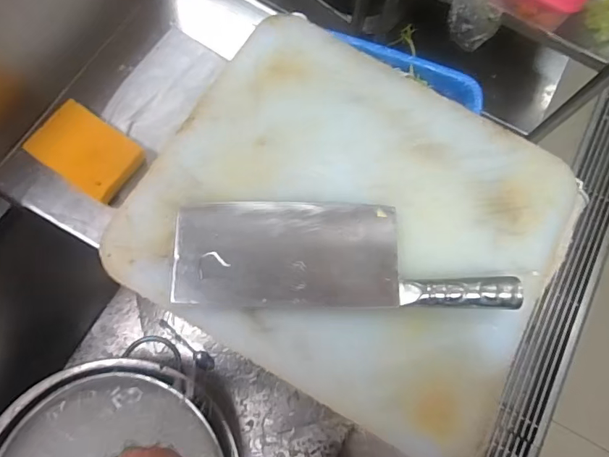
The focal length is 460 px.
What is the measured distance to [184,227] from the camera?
44.5cm

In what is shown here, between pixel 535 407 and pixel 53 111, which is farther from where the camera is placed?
pixel 535 407

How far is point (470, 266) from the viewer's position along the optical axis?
1.490ft

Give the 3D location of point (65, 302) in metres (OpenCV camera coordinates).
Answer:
(-0.397, 0.122, 0.773)

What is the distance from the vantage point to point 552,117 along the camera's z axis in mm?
1205

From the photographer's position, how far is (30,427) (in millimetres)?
651

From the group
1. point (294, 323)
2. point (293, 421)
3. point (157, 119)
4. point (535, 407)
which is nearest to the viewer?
point (294, 323)

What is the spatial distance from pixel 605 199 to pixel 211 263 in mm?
1522

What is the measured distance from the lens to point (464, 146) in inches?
19.30

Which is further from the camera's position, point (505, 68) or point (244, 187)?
point (505, 68)

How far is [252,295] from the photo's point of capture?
42.8 centimetres

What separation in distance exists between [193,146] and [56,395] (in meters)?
0.446

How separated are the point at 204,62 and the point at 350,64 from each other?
0.589 feet

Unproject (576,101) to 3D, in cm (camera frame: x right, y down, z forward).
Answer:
(67.0, -31.5, 111.8)

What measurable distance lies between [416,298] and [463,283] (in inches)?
1.82

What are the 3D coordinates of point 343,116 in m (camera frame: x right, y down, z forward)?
(0.042, -0.119, 0.486)

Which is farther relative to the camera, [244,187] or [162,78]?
[162,78]

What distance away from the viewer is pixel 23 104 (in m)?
0.480

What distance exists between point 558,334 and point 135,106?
4.479 feet

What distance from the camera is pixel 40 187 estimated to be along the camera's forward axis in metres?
0.487

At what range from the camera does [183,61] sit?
54.3cm

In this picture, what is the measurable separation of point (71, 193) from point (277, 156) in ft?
0.722

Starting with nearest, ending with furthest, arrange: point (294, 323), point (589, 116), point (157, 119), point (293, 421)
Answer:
1. point (294, 323)
2. point (157, 119)
3. point (293, 421)
4. point (589, 116)
